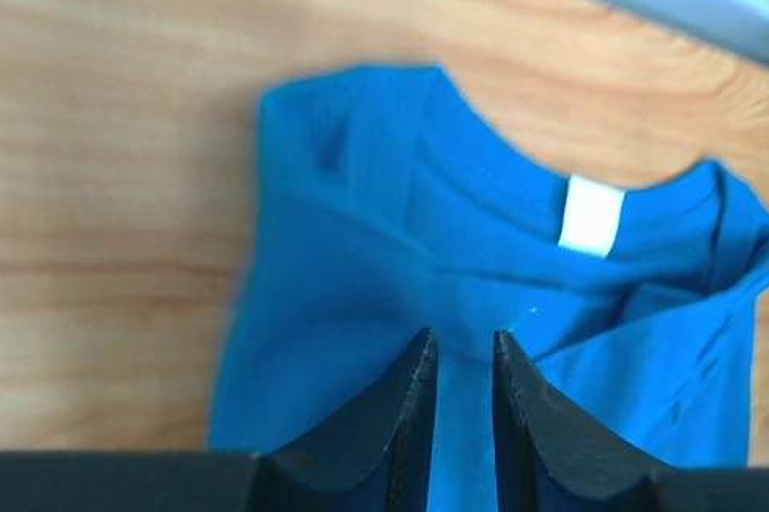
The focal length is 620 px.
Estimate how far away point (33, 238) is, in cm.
11.9
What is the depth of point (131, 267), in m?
0.129
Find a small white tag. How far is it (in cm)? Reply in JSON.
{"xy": [591, 216], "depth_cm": 20.5}
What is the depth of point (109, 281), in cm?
12.7
